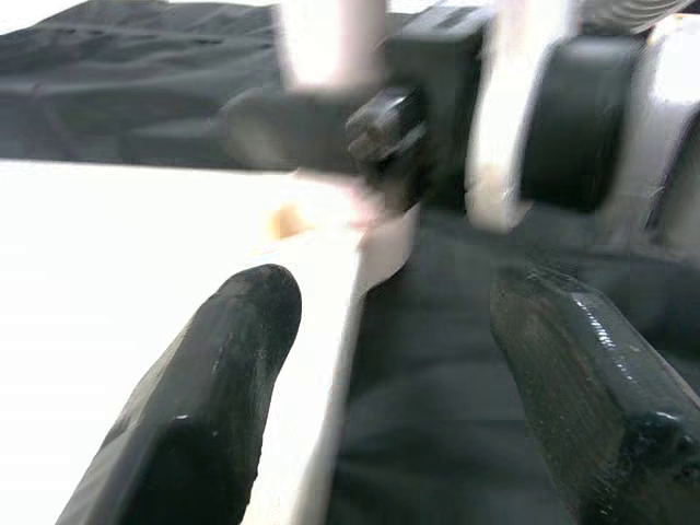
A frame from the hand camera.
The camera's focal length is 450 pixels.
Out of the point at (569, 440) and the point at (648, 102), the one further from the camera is the point at (648, 102).
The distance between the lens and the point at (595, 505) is 2.5 inches.
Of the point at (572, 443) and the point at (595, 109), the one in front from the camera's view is the point at (572, 443).
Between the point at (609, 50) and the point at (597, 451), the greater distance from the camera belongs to the point at (609, 50).
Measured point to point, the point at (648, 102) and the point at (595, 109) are 0.4 inches apart.
